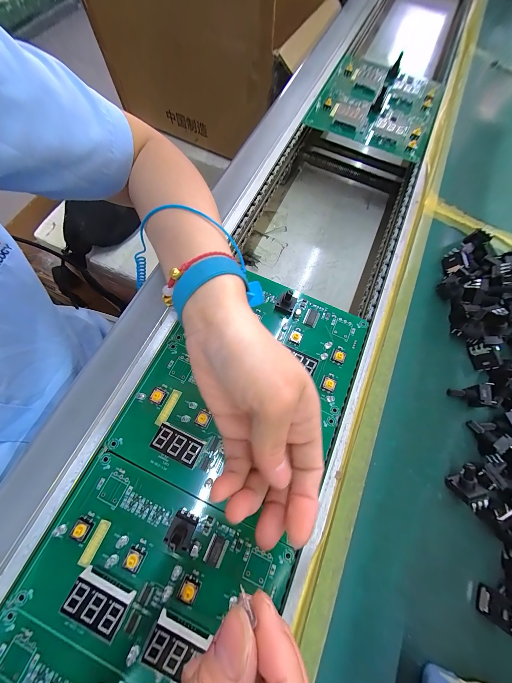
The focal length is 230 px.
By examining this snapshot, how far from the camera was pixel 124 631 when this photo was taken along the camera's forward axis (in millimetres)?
153

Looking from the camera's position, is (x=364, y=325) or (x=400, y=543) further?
(x=364, y=325)

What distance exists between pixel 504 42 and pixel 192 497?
1015 mm

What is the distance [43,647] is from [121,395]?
0.520 feet

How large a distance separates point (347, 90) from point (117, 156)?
0.396m

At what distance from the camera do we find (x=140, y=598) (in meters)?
0.158

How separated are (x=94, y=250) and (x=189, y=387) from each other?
1.576ft

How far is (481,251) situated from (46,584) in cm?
46.9

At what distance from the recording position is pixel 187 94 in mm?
513

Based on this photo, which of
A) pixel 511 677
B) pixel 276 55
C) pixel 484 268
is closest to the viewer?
pixel 511 677

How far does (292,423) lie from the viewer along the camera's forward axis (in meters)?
0.136

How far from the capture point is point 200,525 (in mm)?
173

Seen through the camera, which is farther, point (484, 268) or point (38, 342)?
point (484, 268)

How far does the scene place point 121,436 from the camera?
0.626ft

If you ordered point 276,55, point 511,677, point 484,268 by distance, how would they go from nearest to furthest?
point 511,677 < point 484,268 < point 276,55

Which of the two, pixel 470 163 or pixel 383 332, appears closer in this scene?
pixel 383 332

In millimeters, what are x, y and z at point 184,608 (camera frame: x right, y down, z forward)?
(-48, 181, 158)

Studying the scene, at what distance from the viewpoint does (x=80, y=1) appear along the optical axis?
48.4cm

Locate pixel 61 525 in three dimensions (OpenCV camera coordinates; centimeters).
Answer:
(-14.1, 13.3, 16.9)

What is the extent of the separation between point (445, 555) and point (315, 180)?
53.9cm

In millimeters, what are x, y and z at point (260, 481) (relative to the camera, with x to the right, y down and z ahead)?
(3, 85, 143)

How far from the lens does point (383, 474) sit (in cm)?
18.2

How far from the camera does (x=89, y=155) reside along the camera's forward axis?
18.2cm
